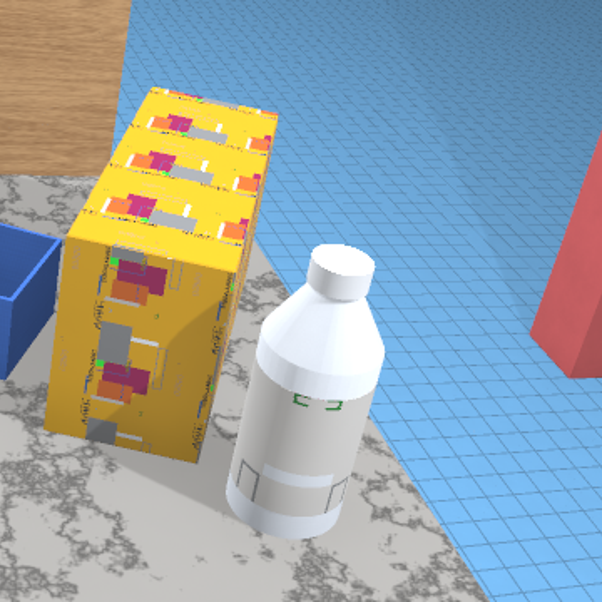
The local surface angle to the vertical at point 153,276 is 0 degrees.
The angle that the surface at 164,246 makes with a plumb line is 89 degrees.
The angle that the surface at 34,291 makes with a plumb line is 1 degree.
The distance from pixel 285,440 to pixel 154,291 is 0.098 m.
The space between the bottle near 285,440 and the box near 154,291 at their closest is 0.019 m.
